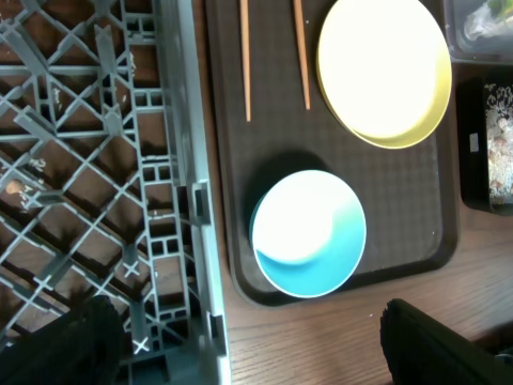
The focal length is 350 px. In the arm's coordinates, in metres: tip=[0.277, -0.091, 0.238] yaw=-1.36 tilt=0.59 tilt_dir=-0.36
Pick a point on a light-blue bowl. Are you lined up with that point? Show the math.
Light-blue bowl: at (307, 229)
Where the gripper would land: (159, 237)
Gap right in the picture: about 0.153 m
Gap up in the picture: about 0.005 m
Picture right, in the arm's axes = (cos(yaw), sin(yaw)) = (cos(-1.36), sin(-1.36)) = (0.209, -0.978)
Picture up, in the arm's axes = (-sin(yaw), cos(yaw)) = (0.978, 0.209)
Move = gap right * picture right + gap up * picture up = 0.153 * (0.209, -0.978) + 0.005 * (0.978, 0.209) = (0.037, -0.149) m
Goal = tip + move = (0.277, -0.091) + (0.037, -0.149) = (0.314, -0.240) m
Length of the move = sqrt(0.037^2 + (-0.149)^2) = 0.154 m
Lined up (within 0.02 m)? 0.154 >= 0.02, so no
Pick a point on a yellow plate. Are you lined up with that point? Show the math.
Yellow plate: at (383, 51)
Where the gripper would land: (159, 237)
Gap right in the picture: about 0.250 m
Gap up in the picture: about 0.211 m
Picture right, in the arm's axes = (cos(yaw), sin(yaw)) = (cos(-1.36), sin(-1.36)) = (0.209, -0.978)
Picture up, in the arm's axes = (-sin(yaw), cos(yaw)) = (0.978, 0.209)
Move = gap right * picture right + gap up * picture up = 0.250 * (0.209, -0.978) + 0.211 * (0.978, 0.209) = (0.259, -0.200) m
Goal = tip + move = (0.277, -0.091) + (0.259, -0.200) = (0.536, -0.291) m
Length of the move = sqrt(0.259^2 + (-0.200)^2) = 0.327 m
Lined up (within 0.02 m)? 0.327 >= 0.02, so no
